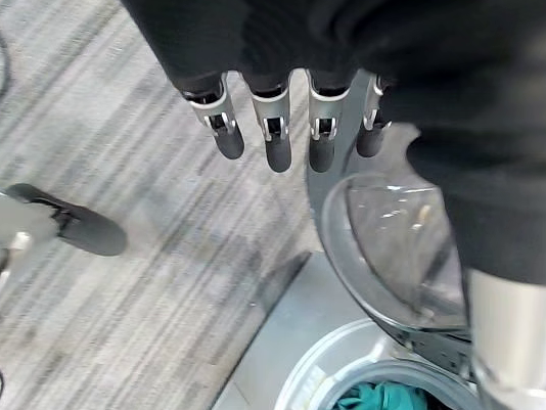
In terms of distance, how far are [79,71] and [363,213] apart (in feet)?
1.555

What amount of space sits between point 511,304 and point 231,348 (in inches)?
29.89

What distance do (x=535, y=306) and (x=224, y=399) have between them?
0.768 meters

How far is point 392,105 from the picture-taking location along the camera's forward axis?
64mm

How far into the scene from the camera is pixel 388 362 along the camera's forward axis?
52.2cm

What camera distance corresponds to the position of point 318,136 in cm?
15.7

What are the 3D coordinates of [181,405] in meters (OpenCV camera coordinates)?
(-0.196, 0.435, 0.696)

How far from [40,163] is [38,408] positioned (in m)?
0.418

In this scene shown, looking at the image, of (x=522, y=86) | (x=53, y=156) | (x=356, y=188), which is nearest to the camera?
(x=522, y=86)

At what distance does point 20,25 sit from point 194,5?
57.5 centimetres

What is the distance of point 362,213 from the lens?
408 millimetres

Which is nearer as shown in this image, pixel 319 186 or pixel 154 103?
pixel 319 186

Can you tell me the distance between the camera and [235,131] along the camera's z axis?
16.9cm

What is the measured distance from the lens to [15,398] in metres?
0.550

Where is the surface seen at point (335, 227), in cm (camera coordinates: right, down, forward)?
(9.0, 3.2, 44.7)

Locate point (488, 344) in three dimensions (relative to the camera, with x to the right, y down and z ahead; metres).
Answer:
(0.053, 0.034, 0.073)

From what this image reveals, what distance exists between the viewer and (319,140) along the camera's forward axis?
0.528ft

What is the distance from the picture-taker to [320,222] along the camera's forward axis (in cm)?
46.1

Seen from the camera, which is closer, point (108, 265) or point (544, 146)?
point (544, 146)

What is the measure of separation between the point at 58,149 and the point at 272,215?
402mm

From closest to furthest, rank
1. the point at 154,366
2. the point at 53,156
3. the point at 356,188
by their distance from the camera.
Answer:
the point at 356,188, the point at 53,156, the point at 154,366

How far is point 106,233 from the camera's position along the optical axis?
557mm
